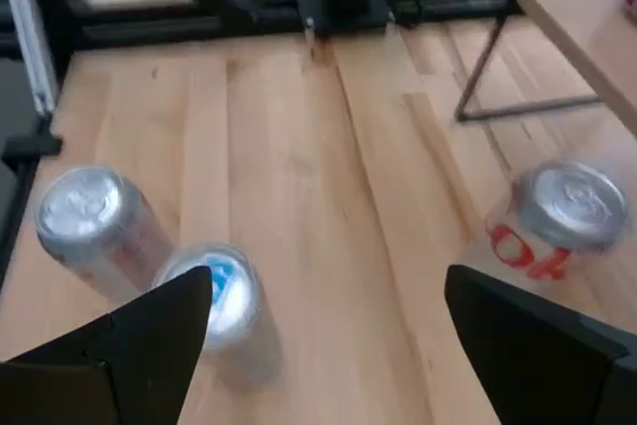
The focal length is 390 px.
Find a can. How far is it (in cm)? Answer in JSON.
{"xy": [100, 230], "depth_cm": 21.9}
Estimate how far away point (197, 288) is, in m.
0.092
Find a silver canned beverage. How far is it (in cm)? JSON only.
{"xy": [560, 222], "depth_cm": 21.8}
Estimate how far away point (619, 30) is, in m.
0.267
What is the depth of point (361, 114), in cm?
43.0
